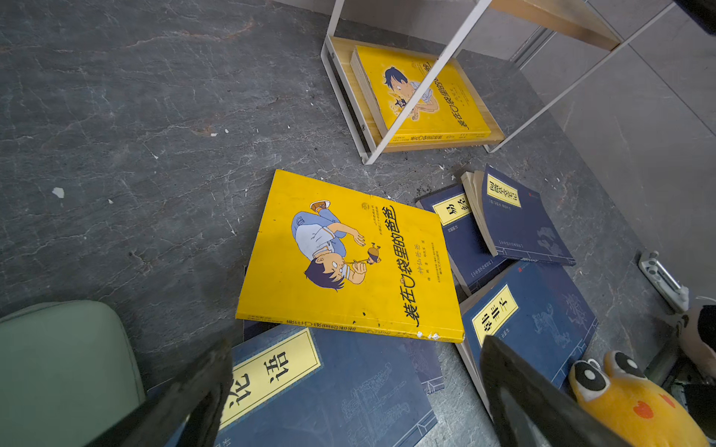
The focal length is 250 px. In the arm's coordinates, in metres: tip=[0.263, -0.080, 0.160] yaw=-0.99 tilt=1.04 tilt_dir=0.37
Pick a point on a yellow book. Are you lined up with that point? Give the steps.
Yellow book: pixel (349, 266)
Going straight down, the gripper lands at: (299, 365)
Gap right in the image ≈ 0.039 m
Gap up in the image ≈ 0.079 m
Image right, in the arm's axes = (cos(yaw), sin(yaw)) = (cos(-0.99), sin(-0.99)) = (0.549, -0.836)
Image up, in the arm's axes = (-sin(yaw), cos(yaw)) = (0.836, 0.549)
Move = gap right × image right + gap up × image up = 0.039 × (0.549, -0.836) + 0.079 × (0.836, 0.549) = (0.087, 0.011) m
Target = tip + move = (0.263, -0.080) + (0.087, 0.011) = (0.350, -0.069) m
Distance to move = √(0.087² + 0.011²) = 0.088 m
Lined up (within 0.02 m)? 0.088 ≥ 0.02, so no
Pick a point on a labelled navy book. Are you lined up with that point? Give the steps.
Labelled navy book: pixel (515, 225)
Going straight down, the gripper lands at: (299, 365)
Gap right in the image ≈ 0.303 m
Gap up in the image ≈ 0.170 m
Image right, in the arm's axes = (cos(yaw), sin(yaw)) = (cos(-0.99), sin(-0.99)) = (0.549, -0.836)
Image up, in the arm's axes = (-sin(yaw), cos(yaw)) = (0.836, 0.549)
Move = gap right × image right + gap up × image up = 0.303 × (0.549, -0.836) + 0.170 × (0.836, 0.549) = (0.308, -0.160) m
Target = tip + move = (0.263, -0.080) + (0.308, -0.160) = (0.571, -0.240) m
Distance to move = √(0.308² + (-0.160)²) = 0.347 m
Lined up (within 0.02 m)? 0.347 ≥ 0.02, so no
